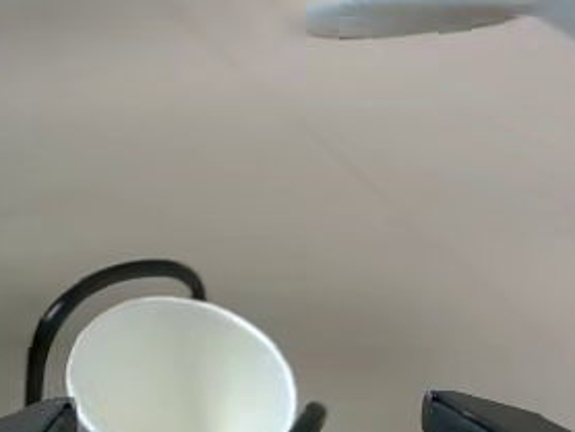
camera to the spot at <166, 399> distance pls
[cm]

Around 26.6 centimetres.

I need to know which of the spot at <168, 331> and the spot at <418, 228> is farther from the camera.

The spot at <418, 228> is further.

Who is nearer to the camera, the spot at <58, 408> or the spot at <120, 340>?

The spot at <58, 408> is nearer.

